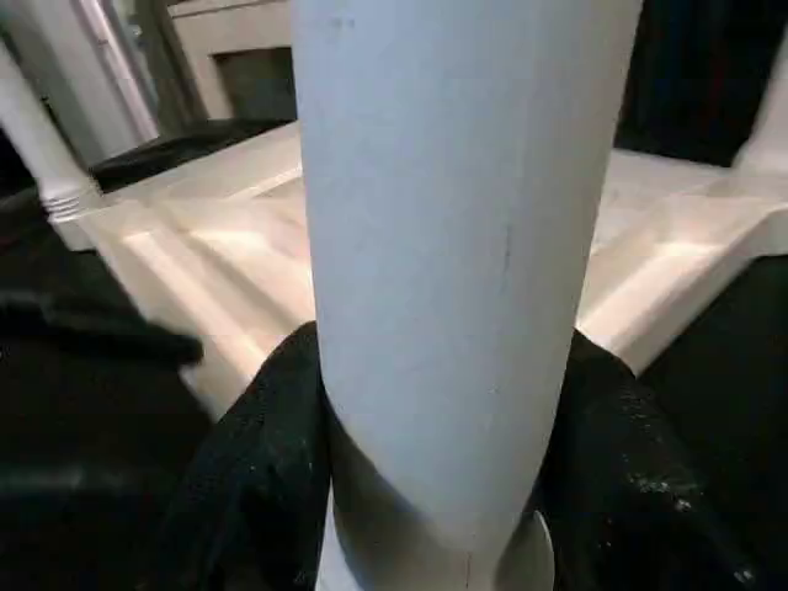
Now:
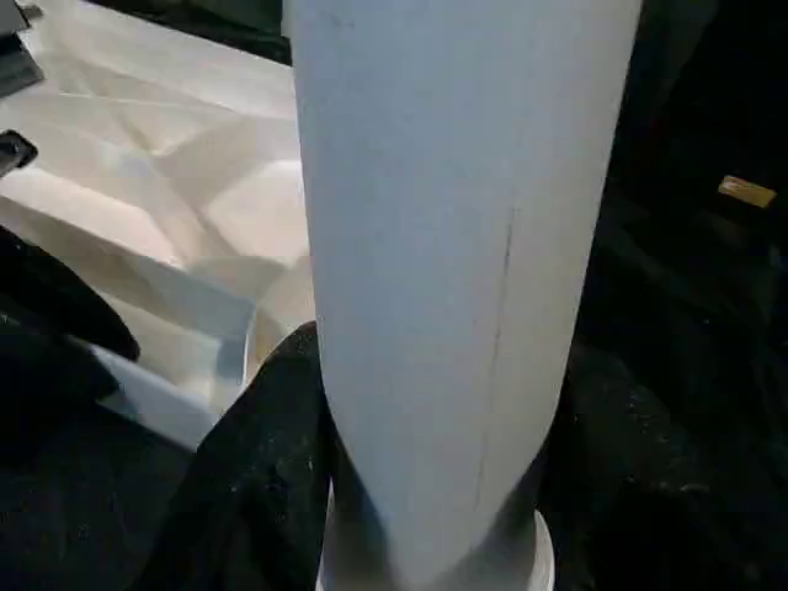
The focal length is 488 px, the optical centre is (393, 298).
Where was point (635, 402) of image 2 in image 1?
on the gripper
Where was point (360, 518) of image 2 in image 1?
on the gripper
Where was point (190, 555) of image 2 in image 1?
on the gripper
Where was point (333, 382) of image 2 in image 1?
on the gripper
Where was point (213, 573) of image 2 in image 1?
on the gripper
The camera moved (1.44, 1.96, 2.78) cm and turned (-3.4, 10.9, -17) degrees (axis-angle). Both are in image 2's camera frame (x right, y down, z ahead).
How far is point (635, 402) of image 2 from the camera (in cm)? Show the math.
Same point in image 1: it moves with the camera, so can't triangulate
Estimated depth: about 6.6 cm
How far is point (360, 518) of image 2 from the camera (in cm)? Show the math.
Same point in image 1: it moves with the camera, so can't triangulate
Estimated depth: about 7.2 cm
